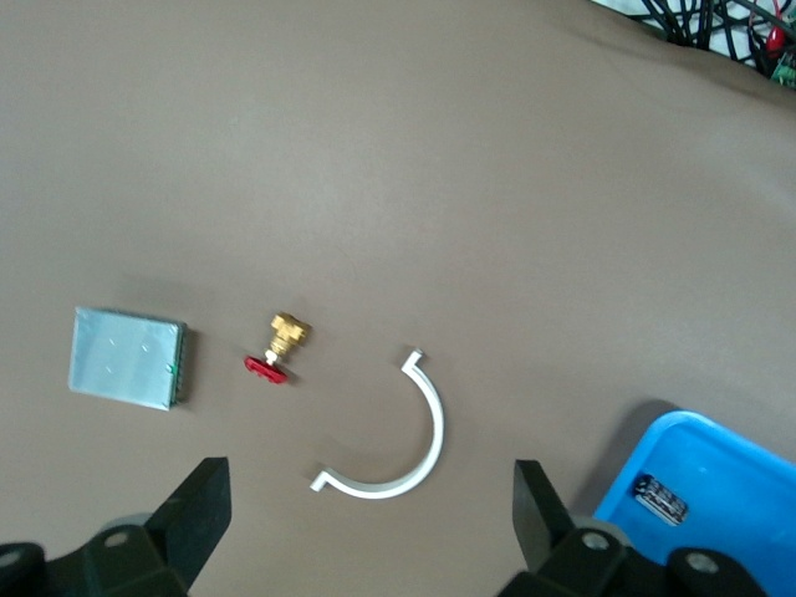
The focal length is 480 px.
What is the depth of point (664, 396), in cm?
51.3
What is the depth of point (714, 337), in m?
0.503
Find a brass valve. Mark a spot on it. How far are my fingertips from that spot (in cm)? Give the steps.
Where the fingertips would meet: pixel (371, 486), depth ≈ 16.4 cm
Brass valve: pixel (279, 348), depth ≈ 54.2 cm
Forward = object depth − fingertip depth = 54.2 − 16.4 = 37.8 cm
Right of the fingertips ≈ -12.8 cm
Down from the fingertips ≈ -1.2 cm
Straight-line distance = √(forward² + right² + down²) = √(37.8² + (-12.8)² + (-1.2)²) = 39.9 cm
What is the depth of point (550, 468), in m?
0.532
